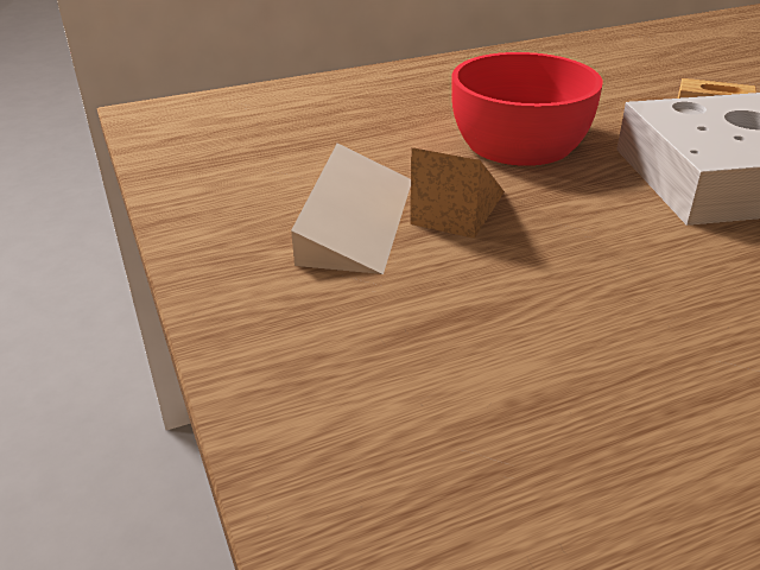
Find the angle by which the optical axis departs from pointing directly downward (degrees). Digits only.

54

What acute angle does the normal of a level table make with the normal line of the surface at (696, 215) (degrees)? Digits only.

90

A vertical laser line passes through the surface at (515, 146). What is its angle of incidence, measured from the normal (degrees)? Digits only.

72

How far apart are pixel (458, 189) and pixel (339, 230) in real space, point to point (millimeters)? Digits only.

92

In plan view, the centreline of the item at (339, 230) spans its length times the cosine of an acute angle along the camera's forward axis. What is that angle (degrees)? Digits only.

11

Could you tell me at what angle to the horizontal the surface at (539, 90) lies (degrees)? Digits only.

76

